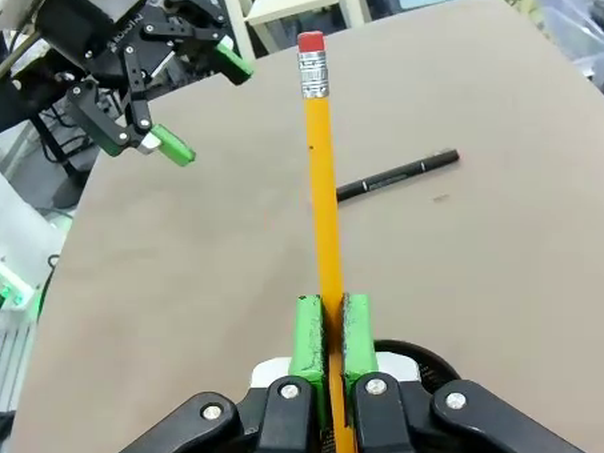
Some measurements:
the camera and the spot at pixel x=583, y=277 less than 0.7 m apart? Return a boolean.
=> True
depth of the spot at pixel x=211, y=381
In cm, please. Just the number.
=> 32.4
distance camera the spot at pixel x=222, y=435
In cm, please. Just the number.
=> 9.0
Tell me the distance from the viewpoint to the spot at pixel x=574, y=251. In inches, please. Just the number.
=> 11.6
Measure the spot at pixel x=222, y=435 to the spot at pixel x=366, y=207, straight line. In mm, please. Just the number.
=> 314
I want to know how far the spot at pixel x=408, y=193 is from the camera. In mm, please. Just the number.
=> 384
